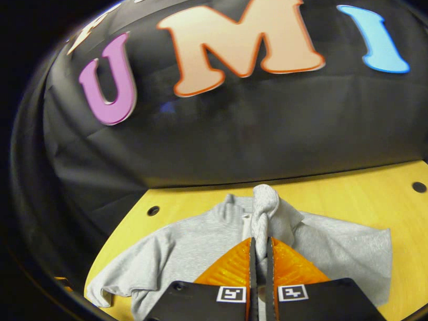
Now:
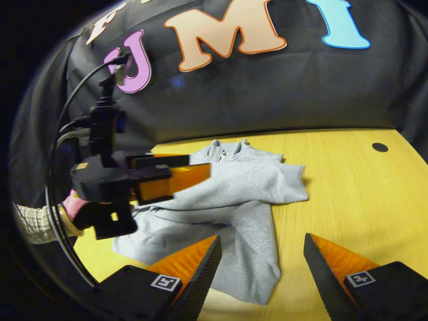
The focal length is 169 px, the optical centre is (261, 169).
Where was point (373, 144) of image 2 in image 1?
[412, 185]
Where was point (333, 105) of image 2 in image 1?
[371, 143]
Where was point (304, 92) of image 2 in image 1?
[342, 128]
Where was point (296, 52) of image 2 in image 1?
[333, 75]
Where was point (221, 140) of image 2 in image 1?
[235, 193]
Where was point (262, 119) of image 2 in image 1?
[290, 163]
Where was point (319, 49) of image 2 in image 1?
[360, 72]
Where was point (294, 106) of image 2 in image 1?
[330, 145]
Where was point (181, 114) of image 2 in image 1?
[178, 155]
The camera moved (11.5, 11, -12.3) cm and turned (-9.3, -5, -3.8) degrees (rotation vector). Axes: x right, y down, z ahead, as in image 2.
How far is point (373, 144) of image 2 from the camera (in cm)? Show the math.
In image 1: (412, 185)
Lens distortion: too large to triangulate
Depth by eye ≈ 42.4 cm
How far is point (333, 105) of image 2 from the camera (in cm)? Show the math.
In image 1: (371, 143)
Lens distortion: too large to triangulate
Depth by eye ≈ 47.1 cm
